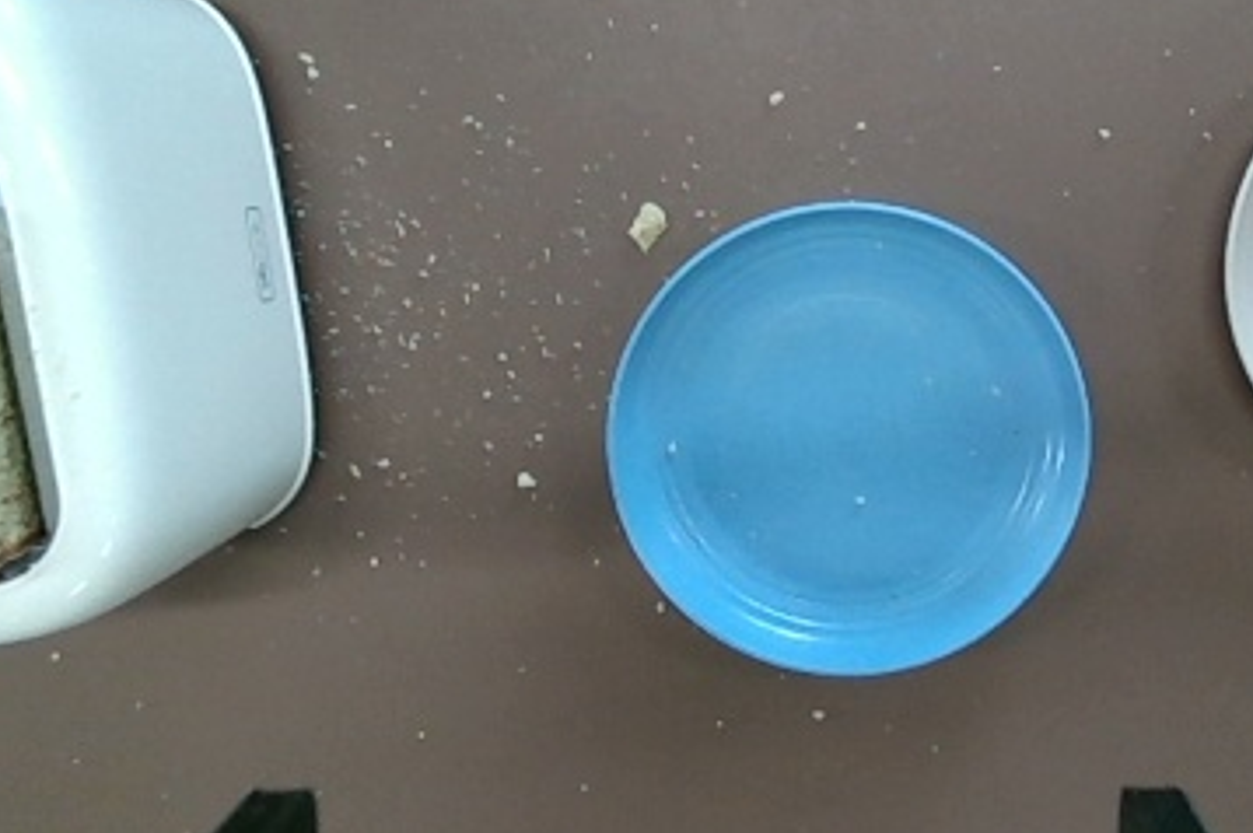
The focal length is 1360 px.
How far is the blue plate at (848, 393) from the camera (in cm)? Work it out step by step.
Physical span: about 19.7 cm
Edge pixels: (610, 439), (1090, 439)
Span in pixels = 1090 - 610 = 480 px
Distance = focal length * physical span / span in pixels = 1360 * 19.7 / 480 = 55.8 cm
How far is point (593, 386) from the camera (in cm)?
57.6
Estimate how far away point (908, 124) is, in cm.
56.1
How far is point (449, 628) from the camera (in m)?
0.589
